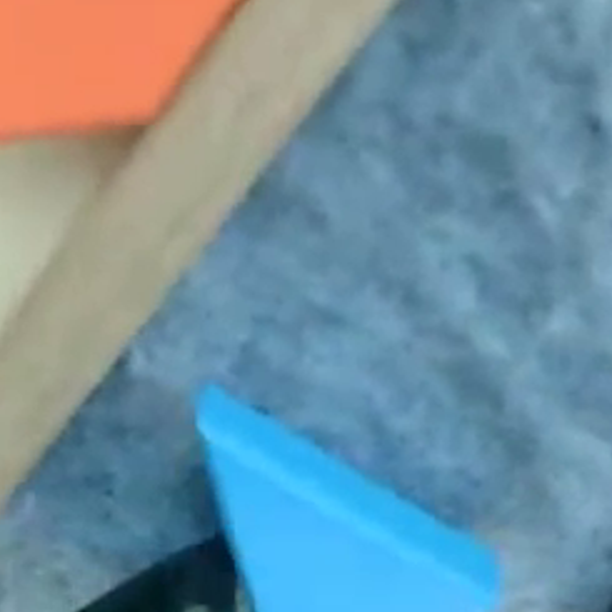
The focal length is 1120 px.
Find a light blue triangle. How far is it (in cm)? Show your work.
Pixel: (343, 585)
Edges: (251, 595), (455, 529)
Span in the image = √((455 − 251)² + (595 − 529)²) = 214 px
Physical span ≈ 2.1 cm
Distance = focal length × physical span / span in the image = 1120 × 2.1 / 214 = 11.0 cm
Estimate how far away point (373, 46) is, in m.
0.095
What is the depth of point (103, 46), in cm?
8.7
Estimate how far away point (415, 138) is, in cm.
9.8
